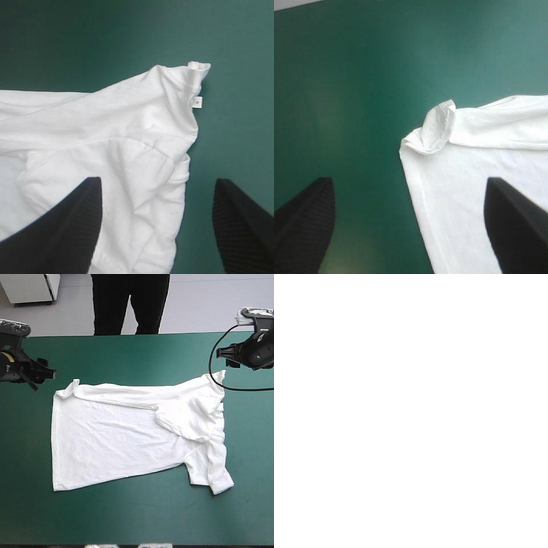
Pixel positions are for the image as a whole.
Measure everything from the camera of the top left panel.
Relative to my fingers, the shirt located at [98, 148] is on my left.
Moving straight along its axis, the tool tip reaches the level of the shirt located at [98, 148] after 23.2 centimetres.
